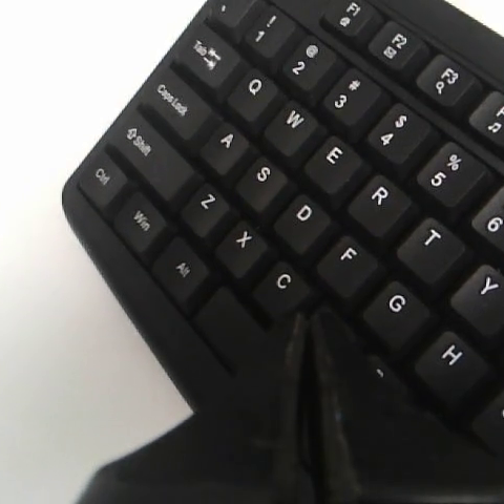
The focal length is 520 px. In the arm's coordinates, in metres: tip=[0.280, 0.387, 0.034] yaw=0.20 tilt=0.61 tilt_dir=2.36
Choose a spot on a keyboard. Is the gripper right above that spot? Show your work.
Keyboard: pixel (370, 160)
Spot straight below the gripper: (339, 365)
Gap right in the image ≈ 0.008 m
Gap up in the image ≈ 0.060 m
Image right, in the arm's axes = (cos(yaw), sin(yaw)) = (cos(0.20), sin(0.20)) = (0.980, 0.199)
Image up, in the arm's axes = (-sin(yaw), cos(yaw)) = (-0.199, 0.980)
Move = gap right × image right + gap up × image up = 0.008 × (0.980, 0.199) + 0.060 × (-0.199, 0.980) = (-0.004, 0.060) m
New position = tip + move = (0.280, 0.387) + (-0.004, 0.060) = (0.276, 0.447) m
Length of the move = √((-0.004)² + 0.060²) = 0.060 m
Lined up (within 0.02 m)? 0.060 ≥ 0.02, so no
